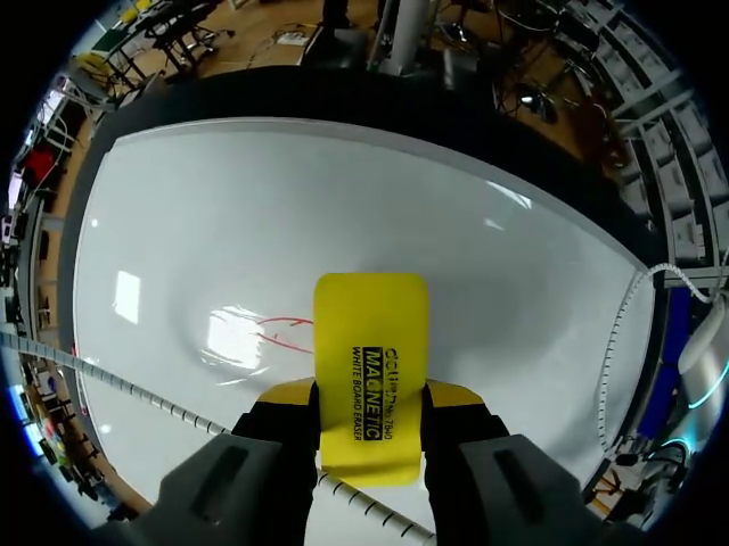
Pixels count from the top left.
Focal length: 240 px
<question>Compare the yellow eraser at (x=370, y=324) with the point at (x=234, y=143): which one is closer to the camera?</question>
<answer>The yellow eraser at (x=370, y=324).</answer>
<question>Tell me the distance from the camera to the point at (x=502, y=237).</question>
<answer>Roughly 16.0 cm.</answer>
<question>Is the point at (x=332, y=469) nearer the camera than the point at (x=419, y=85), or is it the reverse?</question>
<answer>The point at (x=332, y=469).</answer>
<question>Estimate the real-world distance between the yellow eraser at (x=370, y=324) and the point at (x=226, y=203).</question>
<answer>Roughly 14.1 cm.</answer>
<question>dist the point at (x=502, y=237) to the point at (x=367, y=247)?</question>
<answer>Roughly 10.2 cm.</answer>
